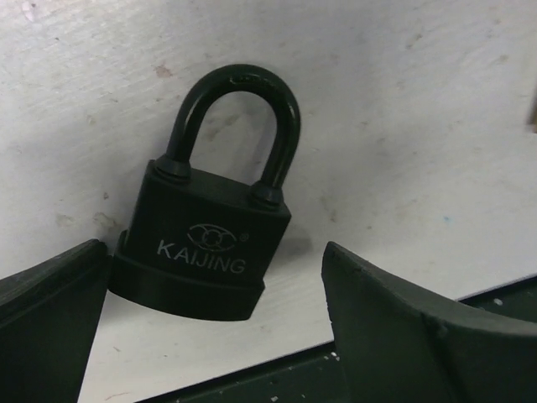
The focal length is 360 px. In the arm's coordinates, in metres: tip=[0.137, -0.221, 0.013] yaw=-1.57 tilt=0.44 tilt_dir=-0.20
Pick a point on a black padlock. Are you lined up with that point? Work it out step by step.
Black padlock: pixel (207, 235)
Going straight down, the gripper lands at: (212, 247)
Offset right in the image: about -0.002 m
Offset up in the image: about 0.019 m
Image right, in the arm's axes = (cos(yaw), sin(yaw)) = (cos(-1.57), sin(-1.57)) = (0.001, -1.000)
Image up, in the arm's axes = (-sin(yaw), cos(yaw)) = (1.000, 0.001)
Move = offset right * image right + offset up * image up = -0.002 * (0.001, -1.000) + 0.019 * (1.000, 0.001) = (0.019, 0.002) m
Target = tip + move = (0.137, -0.221) + (0.019, 0.002) = (0.156, -0.219) m
Distance to move = sqrt(0.019^2 + 0.002^2) = 0.019 m
Lined up (within 0.02 m)? 0.019 < 0.02, so yes
